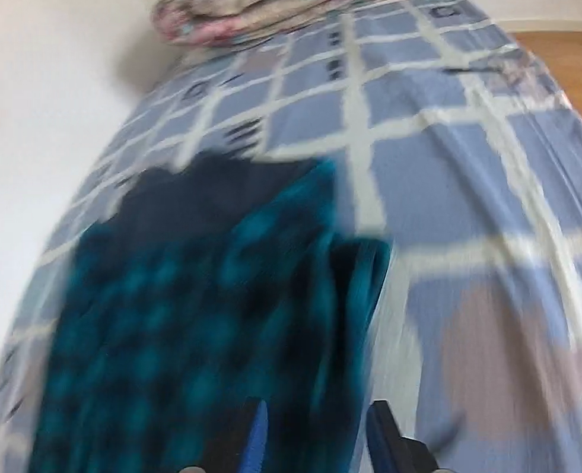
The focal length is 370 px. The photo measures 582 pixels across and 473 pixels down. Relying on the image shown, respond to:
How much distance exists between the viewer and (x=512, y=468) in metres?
0.145

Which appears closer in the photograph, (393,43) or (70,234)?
(393,43)

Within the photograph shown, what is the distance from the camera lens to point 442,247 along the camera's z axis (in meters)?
0.263

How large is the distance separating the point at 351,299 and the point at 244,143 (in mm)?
346

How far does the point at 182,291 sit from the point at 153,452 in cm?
15.7

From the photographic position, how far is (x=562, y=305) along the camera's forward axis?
18.9cm

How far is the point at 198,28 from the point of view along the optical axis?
0.822 m

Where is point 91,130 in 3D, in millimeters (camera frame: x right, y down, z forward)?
(-577, -337, 926)

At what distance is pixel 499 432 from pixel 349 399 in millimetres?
94

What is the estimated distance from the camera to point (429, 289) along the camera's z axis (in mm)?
246

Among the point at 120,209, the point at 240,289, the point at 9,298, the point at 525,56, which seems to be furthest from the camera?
the point at 9,298

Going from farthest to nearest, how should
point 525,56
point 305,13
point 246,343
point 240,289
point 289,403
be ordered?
1. point 305,13
2. point 525,56
3. point 240,289
4. point 246,343
5. point 289,403

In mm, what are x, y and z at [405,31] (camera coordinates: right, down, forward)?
(197, -386, 571)

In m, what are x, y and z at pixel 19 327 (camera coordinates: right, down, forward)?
(-0.522, 0.140, 0.540)

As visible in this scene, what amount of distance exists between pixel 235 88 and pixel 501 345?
2.146 feet

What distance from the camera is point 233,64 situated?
0.813 meters

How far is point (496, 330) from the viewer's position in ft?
0.668

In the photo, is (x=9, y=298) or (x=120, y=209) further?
(x=9, y=298)

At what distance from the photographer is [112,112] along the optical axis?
1011 mm

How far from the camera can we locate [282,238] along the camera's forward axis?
0.319 metres

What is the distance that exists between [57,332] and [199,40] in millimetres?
790

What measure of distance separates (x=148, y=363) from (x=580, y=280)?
366mm

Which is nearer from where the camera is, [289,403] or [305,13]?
[289,403]
